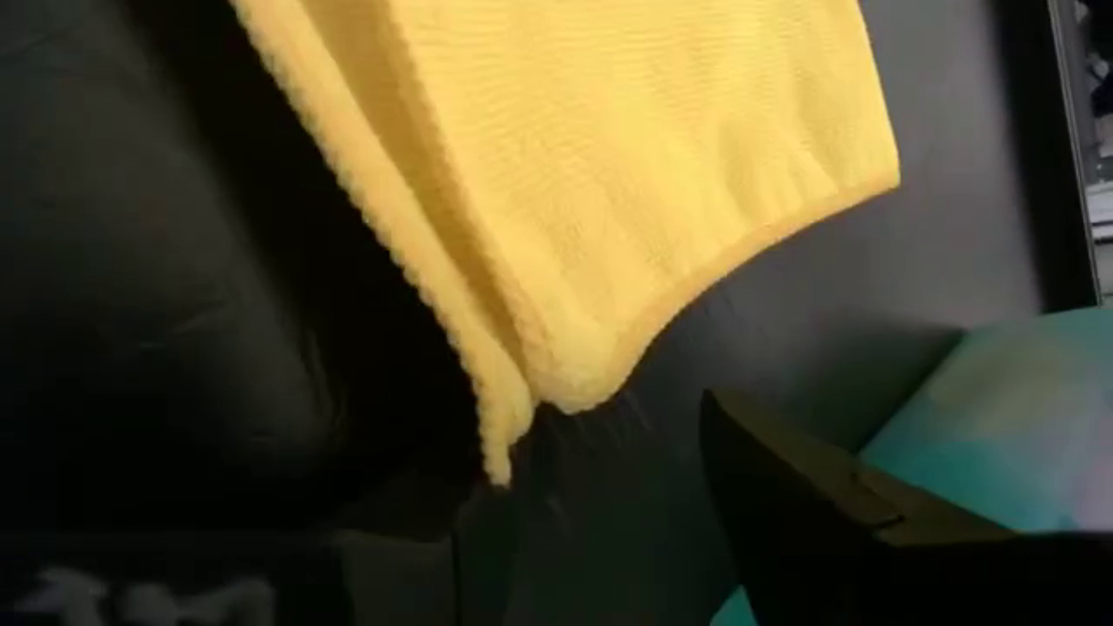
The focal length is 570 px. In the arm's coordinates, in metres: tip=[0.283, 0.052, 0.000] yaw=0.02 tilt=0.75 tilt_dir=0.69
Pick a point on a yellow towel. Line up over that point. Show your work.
Yellow towel: at (581, 146)
Where the gripper would land: (598, 409)
Error right in the image ≈ -0.004 m
Error up in the image ≈ 0.053 m
Image right, in the arm's axes = (cos(yaw), sin(yaw)) = (cos(0.02), sin(0.02)) = (1.000, 0.020)
Image up, in the arm's axes = (-sin(yaw), cos(yaw)) = (-0.020, 1.000)
Move = error right · image right + error up · image up = -0.004 · (1.000, 0.020) + 0.053 · (-0.020, 1.000) = (-0.005, 0.053) m
New position = tip + move = (0.283, 0.052) + (-0.005, 0.053) = (0.278, 0.105) m
Distance to move = √((-0.005)² + 0.053²) = 0.053 m
Lined up to begin with (within 0.02 m)? 0.053 ≥ 0.02, so no
